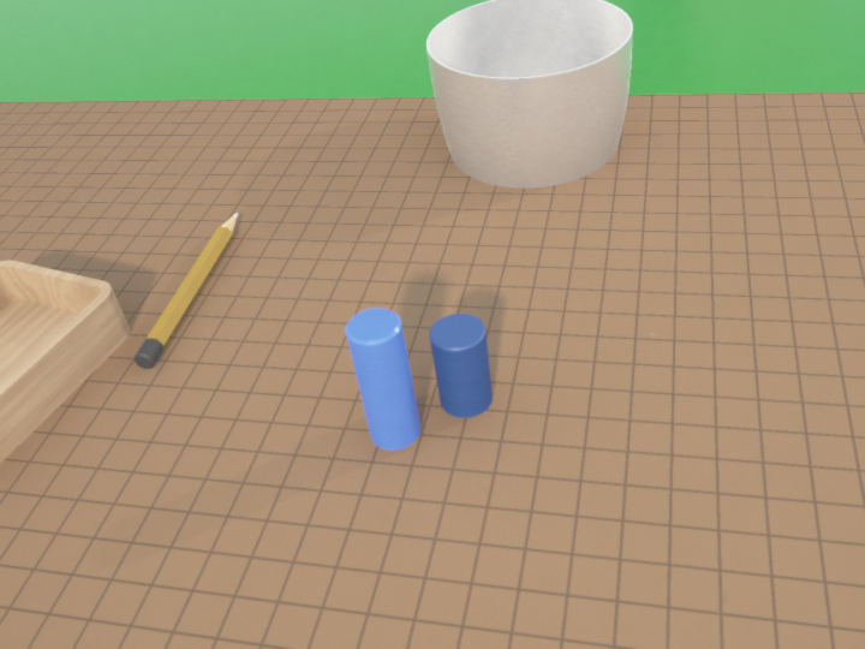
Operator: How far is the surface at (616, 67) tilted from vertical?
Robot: about 1 deg
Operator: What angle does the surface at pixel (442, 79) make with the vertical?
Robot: about 1 deg
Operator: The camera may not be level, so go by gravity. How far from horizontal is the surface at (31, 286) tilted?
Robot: about 90 deg
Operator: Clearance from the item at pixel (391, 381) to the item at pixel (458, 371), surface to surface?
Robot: about 1.2cm
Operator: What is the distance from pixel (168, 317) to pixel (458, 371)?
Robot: about 16.5cm
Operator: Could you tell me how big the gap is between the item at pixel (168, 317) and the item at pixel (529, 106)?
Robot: about 13.1cm
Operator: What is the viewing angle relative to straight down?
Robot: about 50 deg
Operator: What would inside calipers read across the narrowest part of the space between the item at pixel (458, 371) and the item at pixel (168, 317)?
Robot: about 14.2cm
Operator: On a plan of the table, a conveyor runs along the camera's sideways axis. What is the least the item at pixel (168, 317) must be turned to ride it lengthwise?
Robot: about 79 deg
